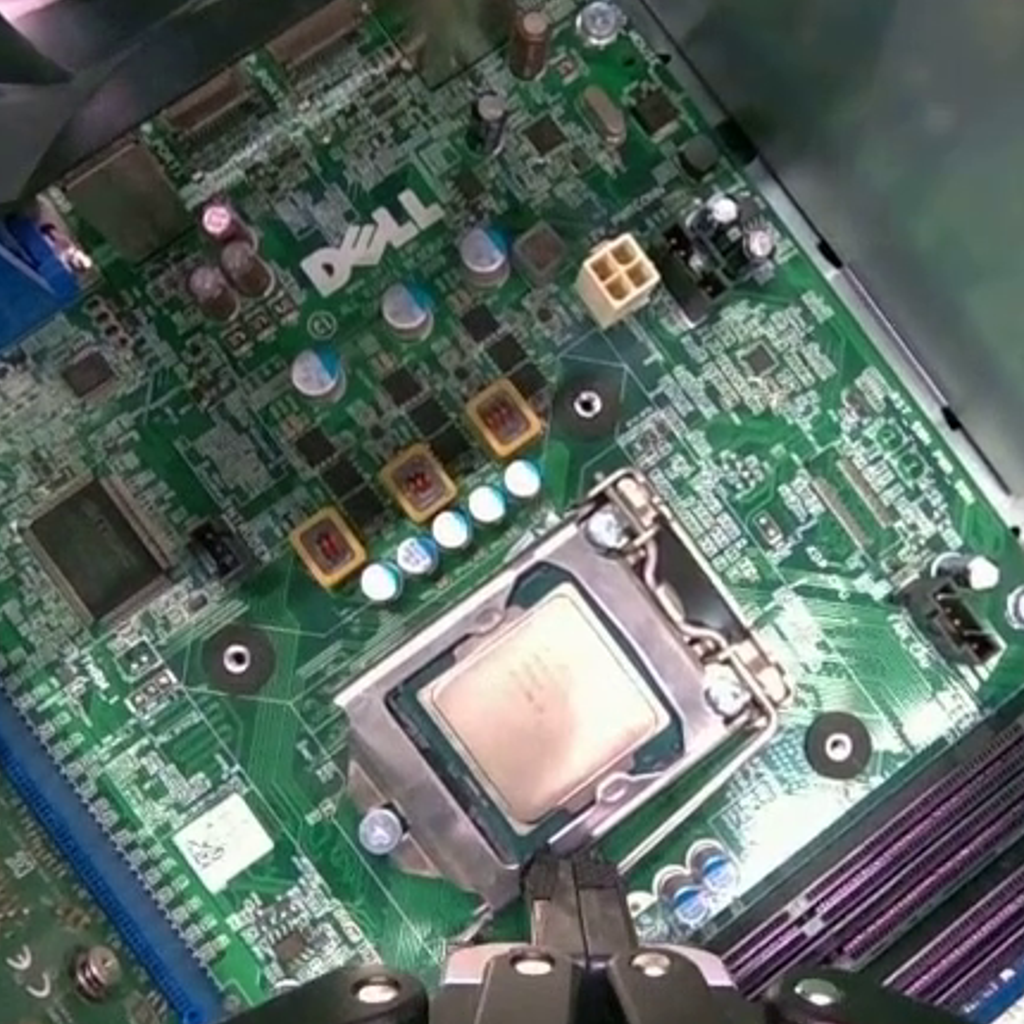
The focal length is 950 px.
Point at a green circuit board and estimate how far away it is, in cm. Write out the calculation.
Pixel: (815, 486)
Endpoints: (85, 795), (813, 257)
Size in the image = sqrt((813 - 85)^2 + (795 - 257)^2) = 905 px
Physical size ≈ 16.0 cm
Distance = focal length * physical size / size in the image = 950 * 16.0 / 905 = 16.8 cm
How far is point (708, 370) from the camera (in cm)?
17.1
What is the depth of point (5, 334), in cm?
15.9
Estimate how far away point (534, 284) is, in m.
0.169
